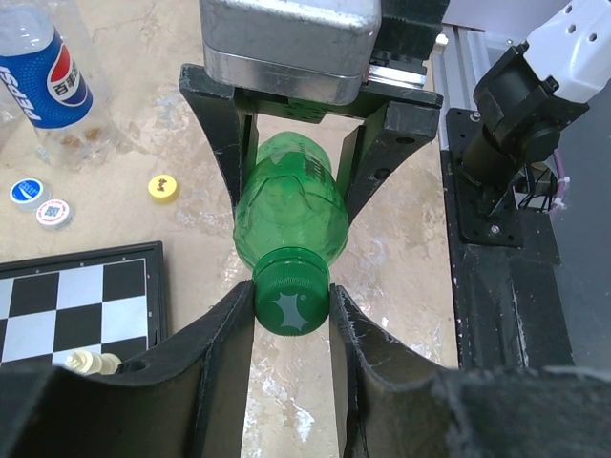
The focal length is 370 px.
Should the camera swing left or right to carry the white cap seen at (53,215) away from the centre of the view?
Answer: Right.
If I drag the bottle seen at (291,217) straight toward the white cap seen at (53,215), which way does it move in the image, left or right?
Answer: Left.
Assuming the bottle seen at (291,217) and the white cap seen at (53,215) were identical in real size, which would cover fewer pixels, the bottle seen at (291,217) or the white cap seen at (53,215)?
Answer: The white cap.
